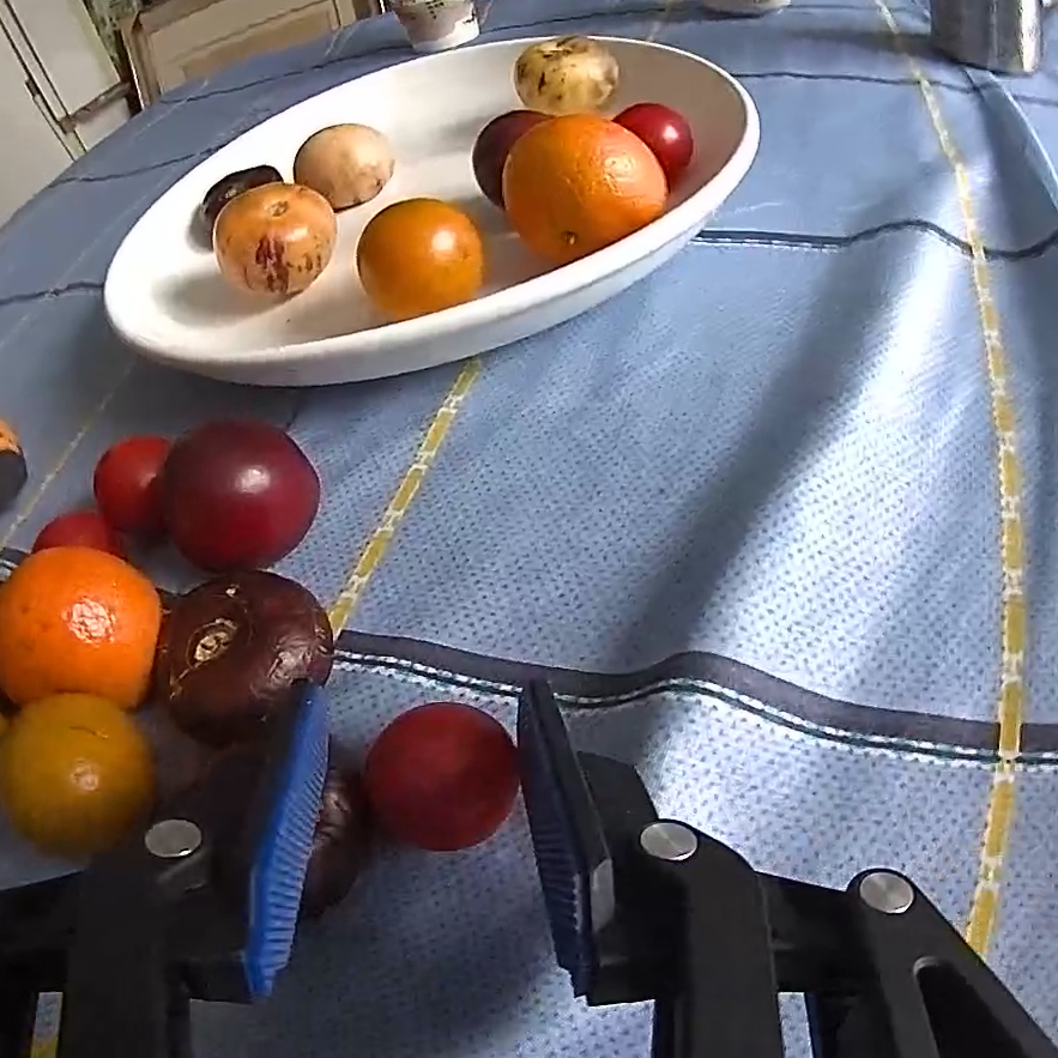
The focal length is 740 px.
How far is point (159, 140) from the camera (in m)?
0.554
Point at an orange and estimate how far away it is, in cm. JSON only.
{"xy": [582, 185], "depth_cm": 18.2}
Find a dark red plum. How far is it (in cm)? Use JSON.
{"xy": [241, 496], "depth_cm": 16.9}
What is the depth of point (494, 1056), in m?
0.097
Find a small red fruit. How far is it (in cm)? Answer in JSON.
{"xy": [441, 774], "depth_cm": 11.6}
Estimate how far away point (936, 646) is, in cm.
11.7
